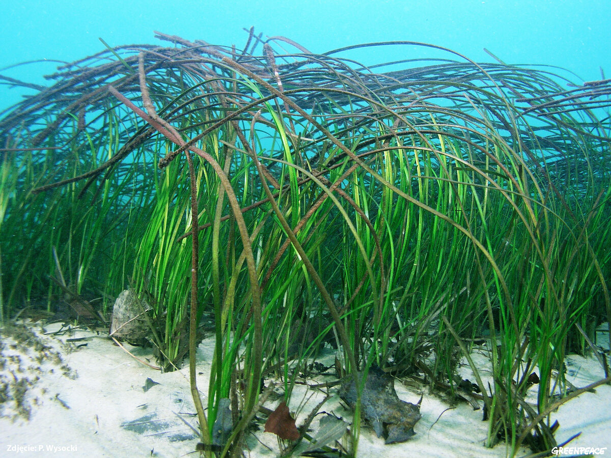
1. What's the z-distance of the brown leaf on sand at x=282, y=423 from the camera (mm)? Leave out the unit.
373
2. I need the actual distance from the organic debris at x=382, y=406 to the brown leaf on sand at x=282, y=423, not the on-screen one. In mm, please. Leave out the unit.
128
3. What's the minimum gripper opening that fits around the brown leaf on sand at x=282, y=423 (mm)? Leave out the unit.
34
